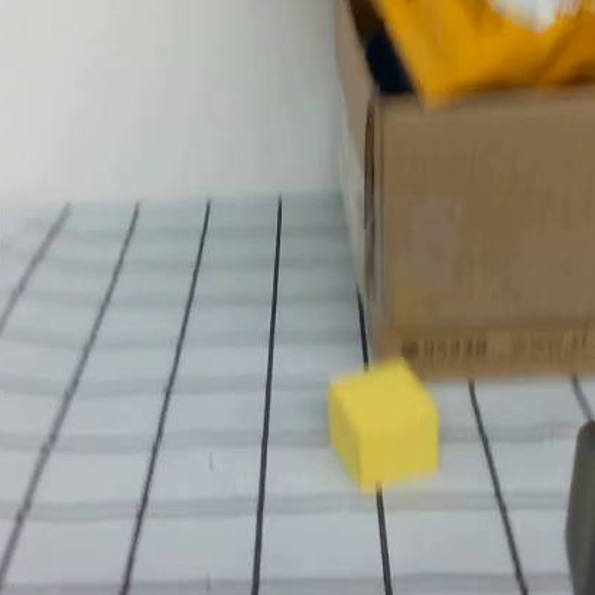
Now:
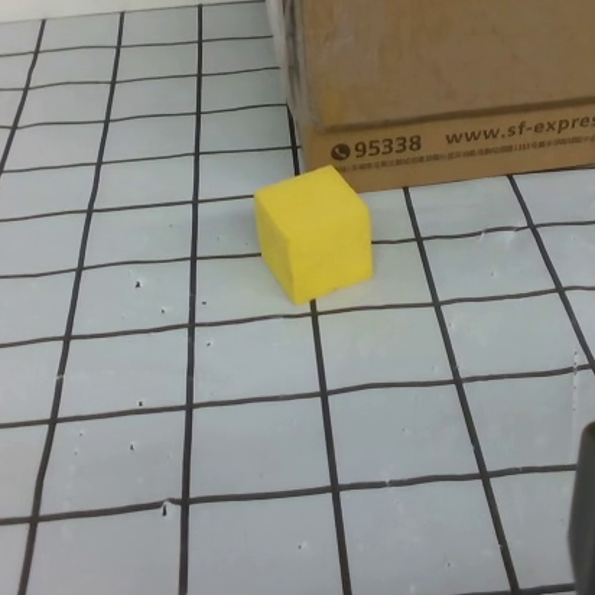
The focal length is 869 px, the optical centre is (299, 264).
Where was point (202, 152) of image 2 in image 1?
[277, 337]
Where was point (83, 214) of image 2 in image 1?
[162, 394]
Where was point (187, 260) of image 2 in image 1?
[258, 442]
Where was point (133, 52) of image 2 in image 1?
[217, 237]
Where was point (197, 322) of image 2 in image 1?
[265, 503]
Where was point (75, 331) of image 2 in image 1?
[149, 509]
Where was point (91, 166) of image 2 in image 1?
[172, 347]
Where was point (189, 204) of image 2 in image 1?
[263, 388]
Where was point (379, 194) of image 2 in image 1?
[444, 390]
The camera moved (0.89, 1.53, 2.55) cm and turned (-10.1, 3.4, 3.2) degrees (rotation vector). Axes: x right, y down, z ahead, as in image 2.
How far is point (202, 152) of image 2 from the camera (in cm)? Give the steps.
In image 1: (277, 337)
Lens distortion: small
Corrected for the turn = (277, 337) rotated by (10.1, -3.4, -3.2) degrees = (225, 186)
Disparity in y = 186 - 152 = 34 px
Pixels from centre = 186 - 264 = -78 px
Depth = (focal length * move down - pixels from centre * move ahead) / disparity = (869 * 1.53 - (-78) * 2.55) / 34 = (1329.57 - (-198.9)) / 34 = 1528.47 / 34 = 45.0 cm
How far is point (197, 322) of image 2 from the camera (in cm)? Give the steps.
In image 1: (265, 503)
Lens distortion: small
Corrected for the turn = (265, 503) rotated by (10.1, -3.4, -3.2) degrees = (224, 348)
Disparity in x = 224 - 197 = 27 px
Pixels from centre = 224 - 299 = -75 px
Depth = (focal length * move right - pixels from centre * move ahead) / disparity = (869 * 0.89 - (-75) * 2.55) / 27 = (773.41 - (-191.25)) / 27 = 964.66 / 27 = 35.7 cm
